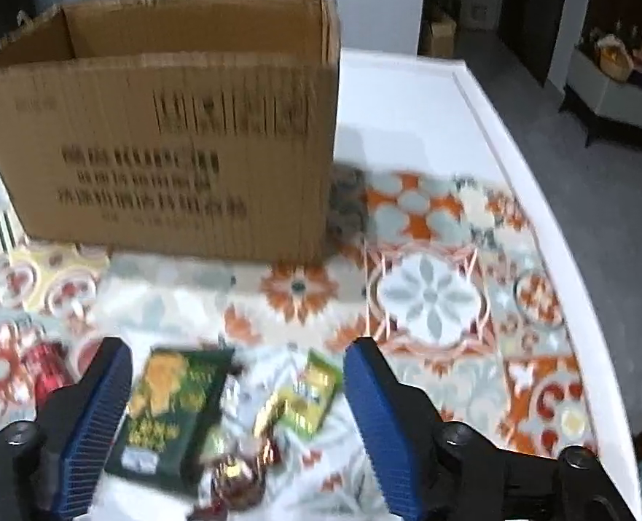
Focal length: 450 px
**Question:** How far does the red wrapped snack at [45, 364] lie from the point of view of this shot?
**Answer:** 8.6 inches

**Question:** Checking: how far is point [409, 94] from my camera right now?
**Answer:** 20.5 inches

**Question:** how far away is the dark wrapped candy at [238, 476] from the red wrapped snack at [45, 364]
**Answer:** 5.0 inches

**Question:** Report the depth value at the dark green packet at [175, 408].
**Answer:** 8.5 inches

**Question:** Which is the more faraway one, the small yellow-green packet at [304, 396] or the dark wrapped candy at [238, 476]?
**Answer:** the small yellow-green packet

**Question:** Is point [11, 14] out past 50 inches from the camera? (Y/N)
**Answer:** Y

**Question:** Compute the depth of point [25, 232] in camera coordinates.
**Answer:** 11.9 inches

